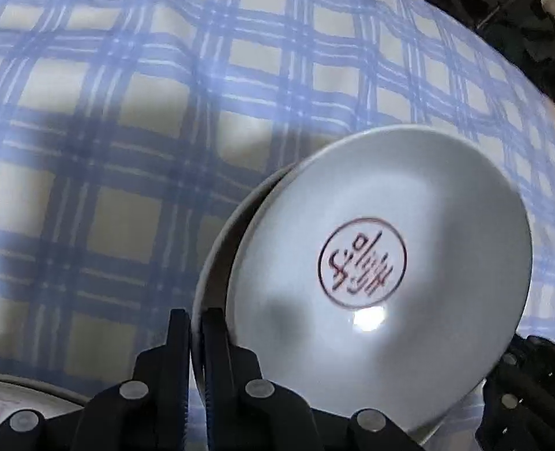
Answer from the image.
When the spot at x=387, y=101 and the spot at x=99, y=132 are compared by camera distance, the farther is the spot at x=387, y=101.
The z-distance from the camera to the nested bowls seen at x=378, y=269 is 151mm.
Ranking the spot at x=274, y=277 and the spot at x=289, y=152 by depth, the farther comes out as the spot at x=289, y=152.
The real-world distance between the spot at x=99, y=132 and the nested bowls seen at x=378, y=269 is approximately 138mm.
